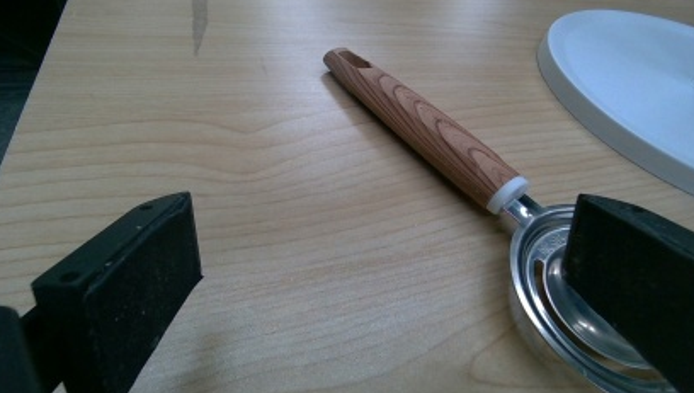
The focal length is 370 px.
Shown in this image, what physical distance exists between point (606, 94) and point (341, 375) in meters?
0.21

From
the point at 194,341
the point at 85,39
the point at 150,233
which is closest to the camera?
the point at 150,233

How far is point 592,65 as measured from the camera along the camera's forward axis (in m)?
0.23

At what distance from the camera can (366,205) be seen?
0.484ft

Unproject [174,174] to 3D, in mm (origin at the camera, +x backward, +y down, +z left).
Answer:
(-144, -9, 68)

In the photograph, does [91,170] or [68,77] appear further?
[68,77]

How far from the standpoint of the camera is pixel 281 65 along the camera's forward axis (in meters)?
0.20

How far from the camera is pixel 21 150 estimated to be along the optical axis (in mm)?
141

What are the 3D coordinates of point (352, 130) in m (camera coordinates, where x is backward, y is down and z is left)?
(-0.176, -0.031, -0.003)

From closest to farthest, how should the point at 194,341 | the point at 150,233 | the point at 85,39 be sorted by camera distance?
the point at 150,233 < the point at 194,341 < the point at 85,39

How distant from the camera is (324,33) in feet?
0.76

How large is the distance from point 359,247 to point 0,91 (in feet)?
4.63

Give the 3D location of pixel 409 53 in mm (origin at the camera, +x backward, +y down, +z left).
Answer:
(-230, -89, -38)

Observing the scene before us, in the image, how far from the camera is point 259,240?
130 millimetres

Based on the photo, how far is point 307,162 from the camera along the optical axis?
158 mm

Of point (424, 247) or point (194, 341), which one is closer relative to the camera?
point (194, 341)

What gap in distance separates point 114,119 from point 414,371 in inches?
6.15

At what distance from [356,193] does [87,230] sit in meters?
0.10

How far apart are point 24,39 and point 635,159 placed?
1.41 meters

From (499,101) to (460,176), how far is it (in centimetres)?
8.7

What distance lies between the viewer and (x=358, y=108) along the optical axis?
18.7 cm

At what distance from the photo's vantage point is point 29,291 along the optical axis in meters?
0.11
